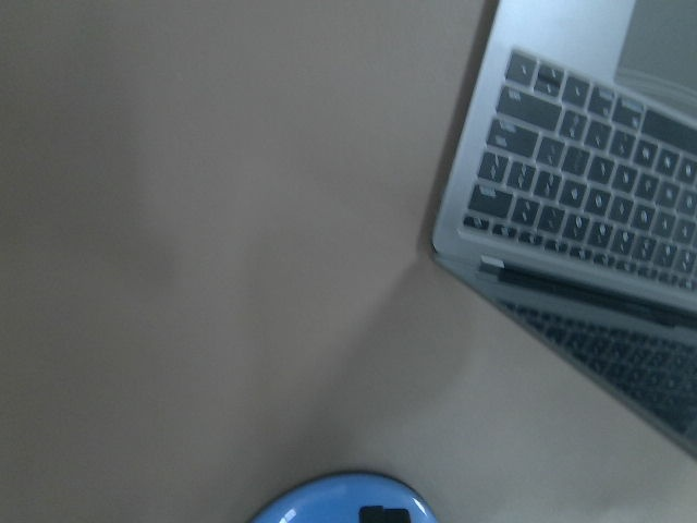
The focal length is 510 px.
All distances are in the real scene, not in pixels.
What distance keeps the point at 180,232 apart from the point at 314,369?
10.1cm

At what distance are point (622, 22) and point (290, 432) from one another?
299 mm

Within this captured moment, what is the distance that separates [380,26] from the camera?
255 mm

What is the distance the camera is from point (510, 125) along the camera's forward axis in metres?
0.277

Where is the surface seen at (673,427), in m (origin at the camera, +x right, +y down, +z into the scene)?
(0.093, 0.047, 0.145)

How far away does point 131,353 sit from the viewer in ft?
0.803

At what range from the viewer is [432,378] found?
29.8cm

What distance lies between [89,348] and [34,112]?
108mm

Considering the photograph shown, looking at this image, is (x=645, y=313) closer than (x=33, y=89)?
No

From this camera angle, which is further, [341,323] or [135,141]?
[341,323]

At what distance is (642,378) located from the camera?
184mm

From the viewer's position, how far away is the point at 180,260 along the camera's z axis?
24.4 centimetres

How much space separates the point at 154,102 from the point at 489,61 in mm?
171

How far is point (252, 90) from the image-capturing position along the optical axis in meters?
0.242

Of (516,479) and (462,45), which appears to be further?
(516,479)

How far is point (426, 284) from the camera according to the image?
0.287m

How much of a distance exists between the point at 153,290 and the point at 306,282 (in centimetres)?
7.5

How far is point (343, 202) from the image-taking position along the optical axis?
0.264 meters

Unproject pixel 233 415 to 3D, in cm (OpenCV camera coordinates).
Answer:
(-6.0, 7.9, 26.5)

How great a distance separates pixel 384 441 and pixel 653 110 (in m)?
0.256

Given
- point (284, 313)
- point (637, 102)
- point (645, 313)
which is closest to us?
point (284, 313)

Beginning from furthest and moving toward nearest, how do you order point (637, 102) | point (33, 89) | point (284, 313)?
point (637, 102), point (284, 313), point (33, 89)

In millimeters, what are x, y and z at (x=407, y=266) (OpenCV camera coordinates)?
(33, 1, 281)
